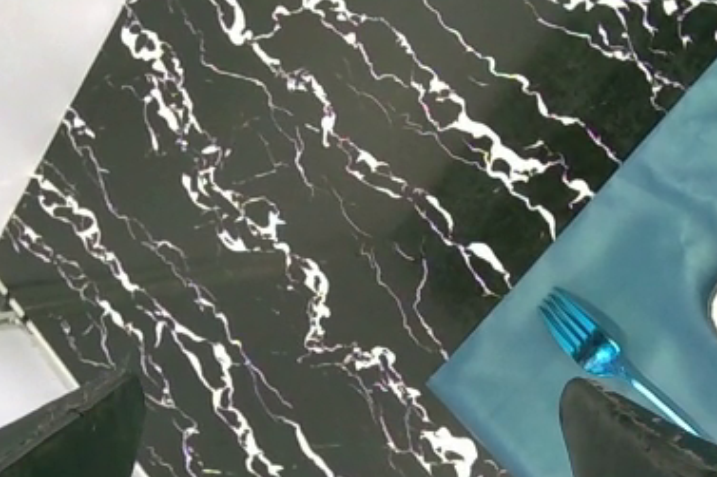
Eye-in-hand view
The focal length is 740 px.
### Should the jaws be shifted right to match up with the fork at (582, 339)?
Yes

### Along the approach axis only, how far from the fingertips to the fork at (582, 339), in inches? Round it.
That'd be 7 inches.

